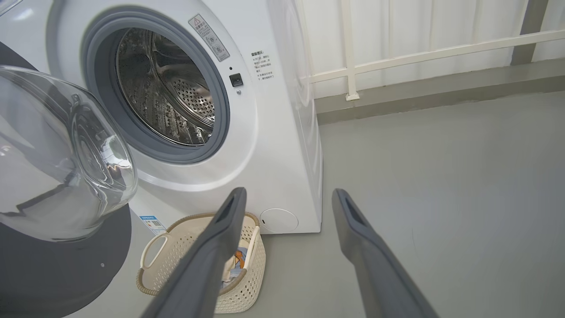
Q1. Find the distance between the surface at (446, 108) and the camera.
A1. Around 99 centimeters.

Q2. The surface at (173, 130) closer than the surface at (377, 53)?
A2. Yep.

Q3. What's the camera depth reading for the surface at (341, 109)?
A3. Around 110 centimeters.

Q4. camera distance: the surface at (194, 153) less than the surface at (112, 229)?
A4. Nope.

